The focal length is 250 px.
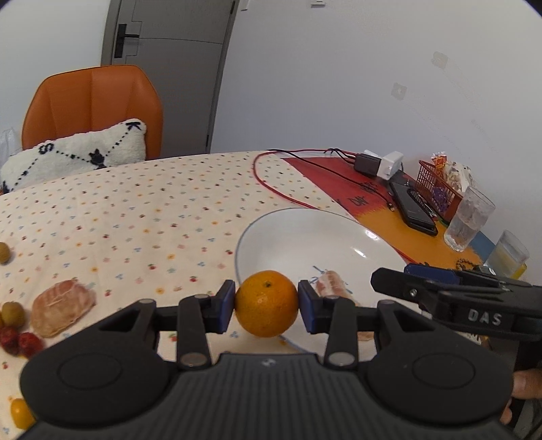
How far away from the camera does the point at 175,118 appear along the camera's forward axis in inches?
64.48

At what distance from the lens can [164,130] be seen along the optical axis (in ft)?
5.407

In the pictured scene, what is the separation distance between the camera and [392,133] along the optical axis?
2.555ft

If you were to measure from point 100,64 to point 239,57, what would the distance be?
0.927 m

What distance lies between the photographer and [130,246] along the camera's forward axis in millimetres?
252

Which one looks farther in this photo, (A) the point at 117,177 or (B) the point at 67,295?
(A) the point at 117,177

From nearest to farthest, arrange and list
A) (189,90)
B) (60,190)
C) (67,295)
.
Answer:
(67,295) < (60,190) < (189,90)

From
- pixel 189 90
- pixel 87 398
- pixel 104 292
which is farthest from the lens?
pixel 189 90

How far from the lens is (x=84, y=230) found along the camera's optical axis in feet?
0.824

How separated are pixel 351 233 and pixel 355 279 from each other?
64 mm

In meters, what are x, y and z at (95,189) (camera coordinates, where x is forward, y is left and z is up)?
(0.319, 0.265, 0.057)

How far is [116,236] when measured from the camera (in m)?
0.259

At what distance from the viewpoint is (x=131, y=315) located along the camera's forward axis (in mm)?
84

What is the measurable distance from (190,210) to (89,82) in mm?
682

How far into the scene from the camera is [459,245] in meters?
0.412

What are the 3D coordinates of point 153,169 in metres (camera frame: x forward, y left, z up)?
(0.399, 0.198, 0.099)

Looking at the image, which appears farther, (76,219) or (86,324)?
(76,219)

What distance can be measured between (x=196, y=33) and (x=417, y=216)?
5.701 feet

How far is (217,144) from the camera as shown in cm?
186.0

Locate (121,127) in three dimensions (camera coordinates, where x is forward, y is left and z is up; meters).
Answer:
(0.623, 0.443, 0.296)

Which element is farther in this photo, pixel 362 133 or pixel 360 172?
pixel 362 133

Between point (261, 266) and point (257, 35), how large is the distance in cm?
153.4

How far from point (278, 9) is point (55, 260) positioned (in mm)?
1516
